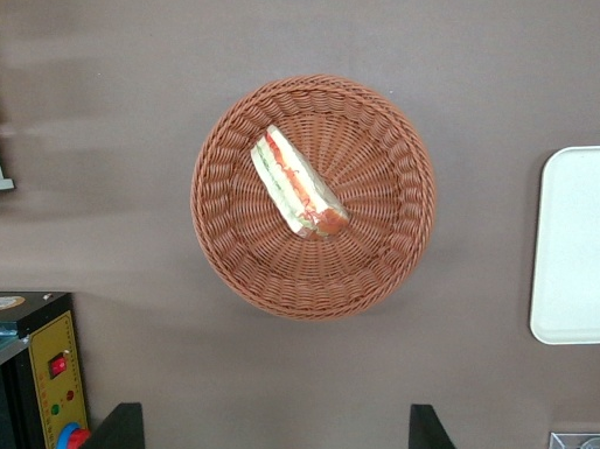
Q1. From the camera's view, does the reddish-brown wicker basket seen at (229, 248) sit left or right of the gripper?
A1. left

Q2. camera frame: the location of the sandwich seen at (295, 187) relative to the reddish-brown wicker basket seen at (229, 248), as left/right, up/down, forward/back distances? (in centimetres)
A2. 9.0 cm right, then 6.3 cm up, then 9.9 cm back

